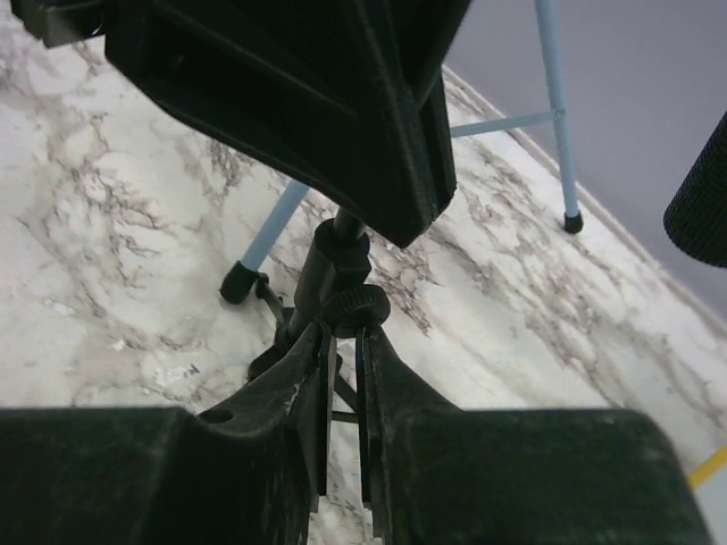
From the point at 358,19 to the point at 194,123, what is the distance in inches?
1.88

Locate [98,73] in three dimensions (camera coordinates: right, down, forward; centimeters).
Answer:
(-25.9, -19.5, 42.3)

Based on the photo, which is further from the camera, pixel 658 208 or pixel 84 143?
pixel 658 208

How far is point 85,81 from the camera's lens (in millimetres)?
410

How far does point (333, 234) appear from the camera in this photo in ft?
0.467

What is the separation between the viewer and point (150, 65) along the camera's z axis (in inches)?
3.97

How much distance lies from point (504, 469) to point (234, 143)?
0.103 m

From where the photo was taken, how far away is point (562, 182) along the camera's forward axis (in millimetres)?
457

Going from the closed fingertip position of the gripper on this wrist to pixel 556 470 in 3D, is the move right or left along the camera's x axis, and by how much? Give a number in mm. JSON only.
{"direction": "right", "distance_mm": 19}

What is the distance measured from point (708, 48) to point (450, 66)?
0.363 metres

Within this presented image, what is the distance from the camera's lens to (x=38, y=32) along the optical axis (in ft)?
0.295

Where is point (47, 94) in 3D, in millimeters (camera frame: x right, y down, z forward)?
(-279, -158, 383)

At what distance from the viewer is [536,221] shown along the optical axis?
494mm

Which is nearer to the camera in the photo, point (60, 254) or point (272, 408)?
point (272, 408)

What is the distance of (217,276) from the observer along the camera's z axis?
0.317 meters

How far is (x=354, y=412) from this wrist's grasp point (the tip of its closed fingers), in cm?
14.9

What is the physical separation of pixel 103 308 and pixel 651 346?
1.502 ft

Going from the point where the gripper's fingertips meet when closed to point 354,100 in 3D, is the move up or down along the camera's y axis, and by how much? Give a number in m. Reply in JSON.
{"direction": "up", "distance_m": 0.058}

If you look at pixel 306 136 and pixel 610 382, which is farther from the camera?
pixel 610 382

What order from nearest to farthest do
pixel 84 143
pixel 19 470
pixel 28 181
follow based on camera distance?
1. pixel 19 470
2. pixel 28 181
3. pixel 84 143

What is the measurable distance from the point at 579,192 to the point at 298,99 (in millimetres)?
564

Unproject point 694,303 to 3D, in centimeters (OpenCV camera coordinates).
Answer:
(36.4, 3.1, 48.9)

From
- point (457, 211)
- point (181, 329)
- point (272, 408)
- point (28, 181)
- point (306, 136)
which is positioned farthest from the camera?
point (457, 211)

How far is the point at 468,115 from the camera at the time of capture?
617mm

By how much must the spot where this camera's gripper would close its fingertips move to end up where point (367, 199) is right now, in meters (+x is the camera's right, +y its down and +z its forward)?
(0.006, -0.039, -0.034)

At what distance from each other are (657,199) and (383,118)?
0.545 metres

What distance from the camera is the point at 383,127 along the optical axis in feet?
0.325
